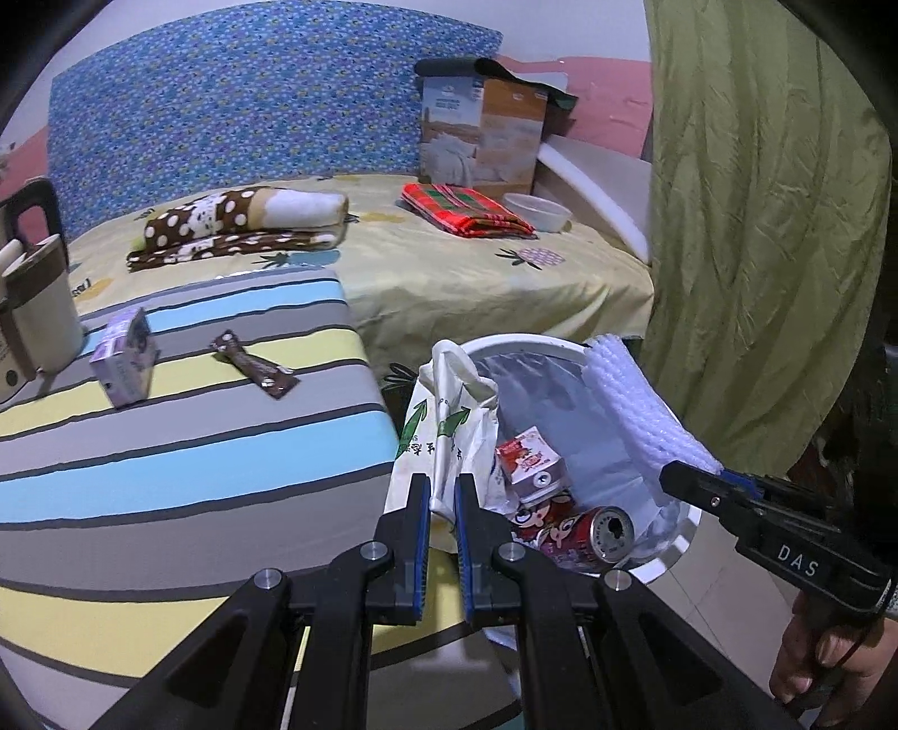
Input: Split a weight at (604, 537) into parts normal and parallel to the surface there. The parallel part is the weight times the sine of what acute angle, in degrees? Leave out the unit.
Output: 10
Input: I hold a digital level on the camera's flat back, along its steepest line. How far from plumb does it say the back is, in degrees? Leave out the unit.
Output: 38
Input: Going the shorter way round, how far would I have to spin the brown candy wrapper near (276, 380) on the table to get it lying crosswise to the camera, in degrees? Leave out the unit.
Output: 25
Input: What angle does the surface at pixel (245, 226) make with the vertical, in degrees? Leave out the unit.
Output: 1
